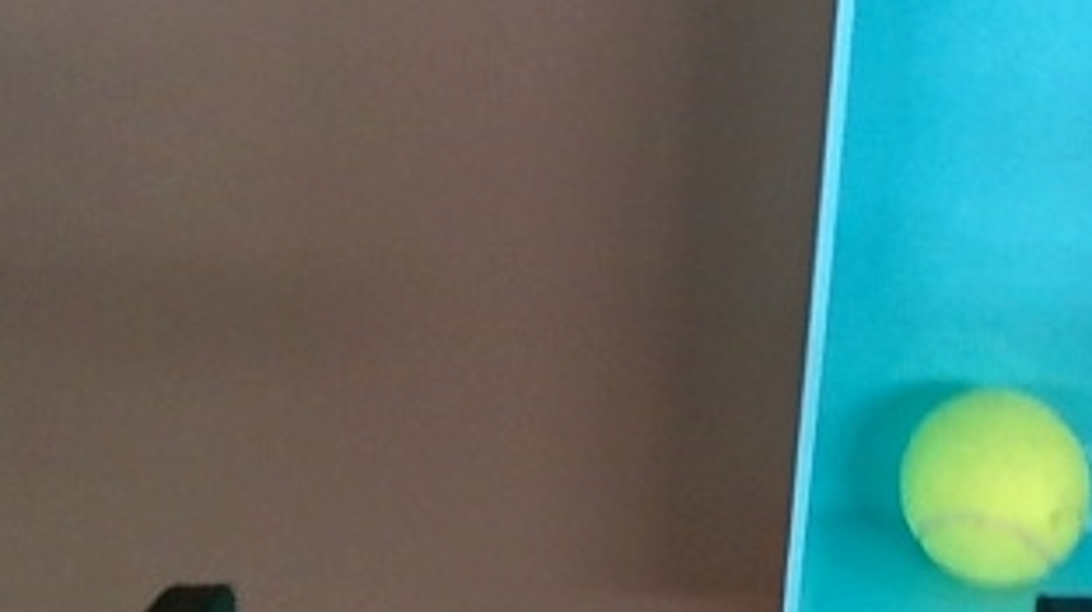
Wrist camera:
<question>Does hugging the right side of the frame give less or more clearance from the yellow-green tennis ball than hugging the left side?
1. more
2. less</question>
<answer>2.</answer>
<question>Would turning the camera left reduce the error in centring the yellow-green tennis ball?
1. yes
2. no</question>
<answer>2.</answer>
